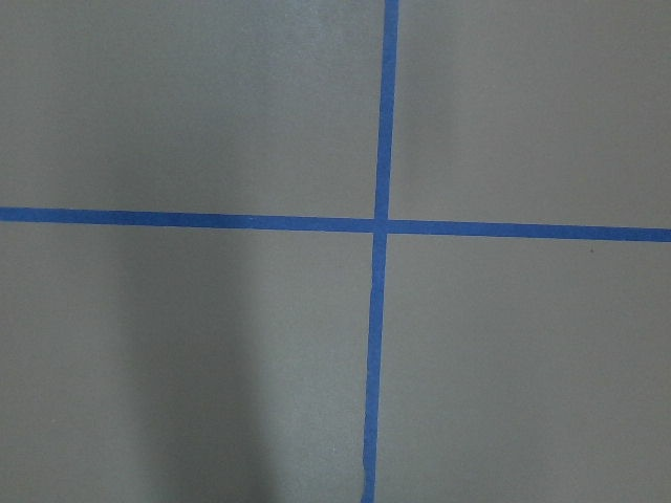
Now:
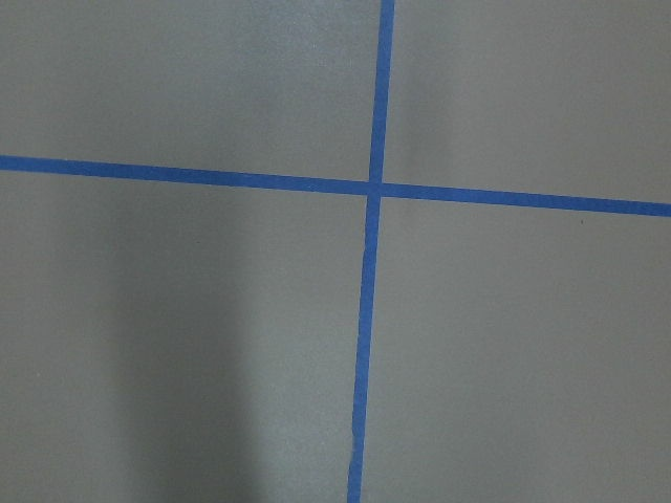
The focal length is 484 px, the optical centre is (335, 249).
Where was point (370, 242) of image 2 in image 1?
[378, 279]
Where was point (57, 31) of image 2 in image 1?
[54, 79]
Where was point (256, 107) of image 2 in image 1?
[258, 148]
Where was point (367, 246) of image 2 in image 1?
[375, 283]
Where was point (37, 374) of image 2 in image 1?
[53, 420]
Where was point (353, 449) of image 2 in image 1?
[367, 482]
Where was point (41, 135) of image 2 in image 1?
[44, 185]
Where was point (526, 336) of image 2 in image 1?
[537, 367]
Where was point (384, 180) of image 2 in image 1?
[390, 217]
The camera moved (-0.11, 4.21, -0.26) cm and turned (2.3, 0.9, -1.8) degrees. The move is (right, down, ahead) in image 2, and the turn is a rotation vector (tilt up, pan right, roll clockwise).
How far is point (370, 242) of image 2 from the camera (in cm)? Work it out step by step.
Match in image 1: (378, 279)
Lens distortion: small
Without the rotation = (378, 279) rotated by (-2.3, -0.9, 1.8) degrees = (369, 300)
Disparity in y = 300 - 242 = 58 px
Pixels from centre = 300 - 249 = 51 px
Depth = (focal length * move down - pixels from centre * move ahead) / disparity = (484 * 4.21 - 51 * (-0.26)) / 58 = (2037.64 - (-13.26)) / 58 = 2050.9 / 58 = 35.4 cm
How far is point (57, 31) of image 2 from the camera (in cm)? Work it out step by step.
Match in image 1: (54, 79)
Lens distortion: small
Without the rotation = (54, 79) rotated by (-2.3, -0.9, 1.8) degrees = (53, 90)
Disparity in y = 90 - 31 = 59 px
Pixels from centre = 90 - 249 = -159 px
Depth = (focal length * move down - pixels from centre * move ahead) / disparity = (484 * 4.21 - (-159) * (-0.26)) / 59 = (2037.64 - 41.34) / 59 = 1996.3 / 59 = 33.8 cm
